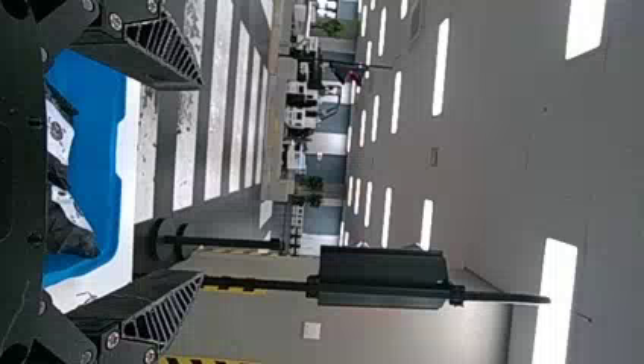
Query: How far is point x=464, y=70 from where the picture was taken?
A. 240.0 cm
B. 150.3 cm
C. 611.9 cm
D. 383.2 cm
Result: D
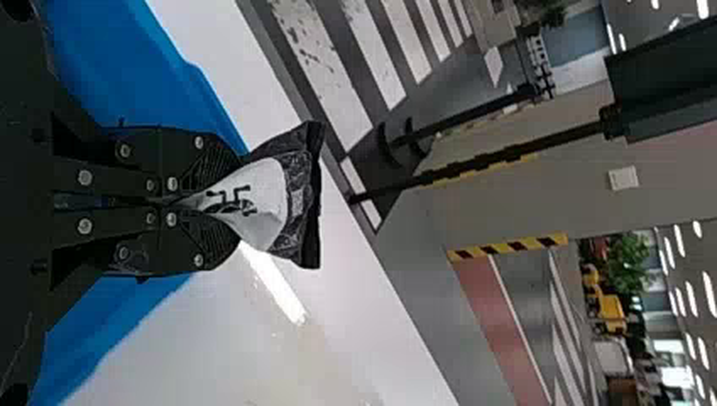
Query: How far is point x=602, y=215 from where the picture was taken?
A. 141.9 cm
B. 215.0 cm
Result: B
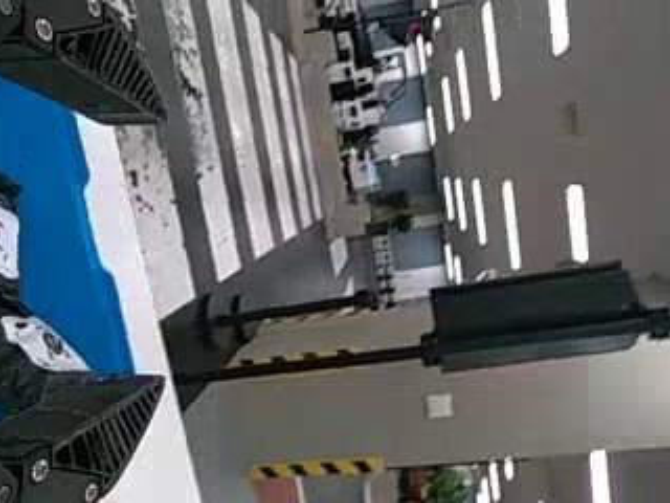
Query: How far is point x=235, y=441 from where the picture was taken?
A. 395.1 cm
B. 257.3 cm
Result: B
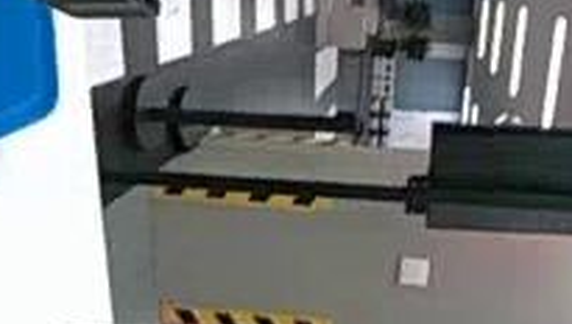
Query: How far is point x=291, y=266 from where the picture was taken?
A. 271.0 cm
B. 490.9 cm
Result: A
